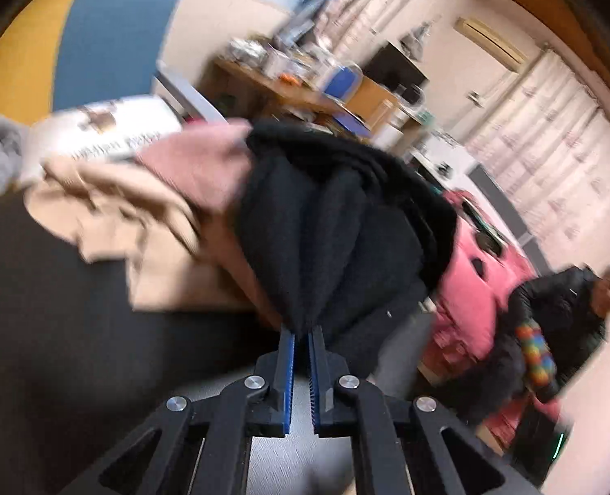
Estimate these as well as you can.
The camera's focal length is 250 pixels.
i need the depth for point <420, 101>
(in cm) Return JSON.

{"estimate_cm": 180.5}

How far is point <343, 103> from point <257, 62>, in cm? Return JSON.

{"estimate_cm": 96.2}

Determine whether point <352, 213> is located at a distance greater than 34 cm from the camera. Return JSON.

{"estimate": false}

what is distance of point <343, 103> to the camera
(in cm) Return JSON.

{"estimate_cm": 168.3}

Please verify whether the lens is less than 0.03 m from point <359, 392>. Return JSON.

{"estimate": false}

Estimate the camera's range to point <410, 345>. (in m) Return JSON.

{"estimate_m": 0.371}

